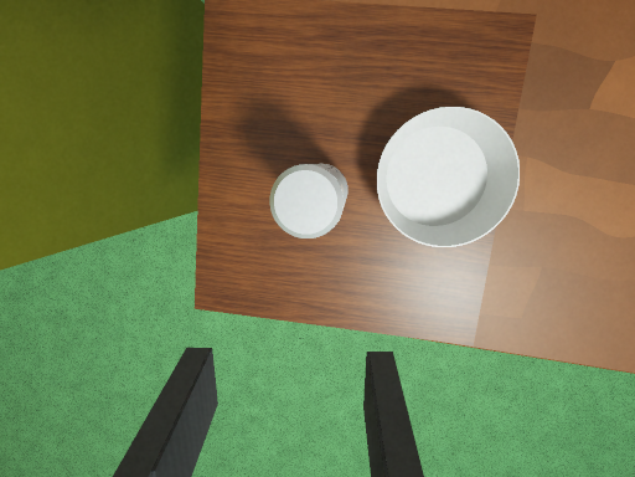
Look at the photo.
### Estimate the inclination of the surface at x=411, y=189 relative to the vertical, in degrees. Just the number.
90

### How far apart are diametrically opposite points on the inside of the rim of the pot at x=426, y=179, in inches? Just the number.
4.7

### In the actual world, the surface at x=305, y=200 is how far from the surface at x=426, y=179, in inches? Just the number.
6.5

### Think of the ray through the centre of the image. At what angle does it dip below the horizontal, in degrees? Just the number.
78

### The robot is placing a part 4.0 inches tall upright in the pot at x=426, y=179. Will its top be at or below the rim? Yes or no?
No

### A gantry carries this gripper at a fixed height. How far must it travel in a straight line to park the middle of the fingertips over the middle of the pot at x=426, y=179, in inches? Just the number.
4.1

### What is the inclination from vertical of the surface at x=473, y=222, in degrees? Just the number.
13

